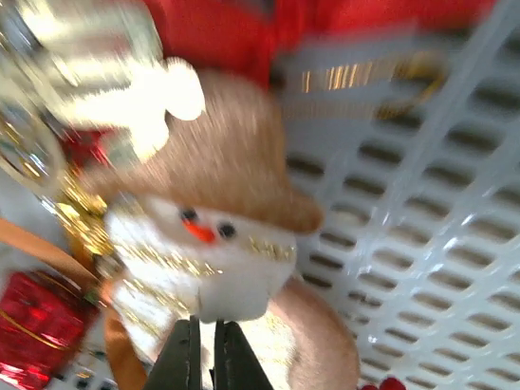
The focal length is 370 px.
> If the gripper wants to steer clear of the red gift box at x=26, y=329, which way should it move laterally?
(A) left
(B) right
B
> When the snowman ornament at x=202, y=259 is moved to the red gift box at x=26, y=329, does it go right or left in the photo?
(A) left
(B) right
A
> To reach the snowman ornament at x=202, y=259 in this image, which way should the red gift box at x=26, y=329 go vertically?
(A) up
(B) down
A
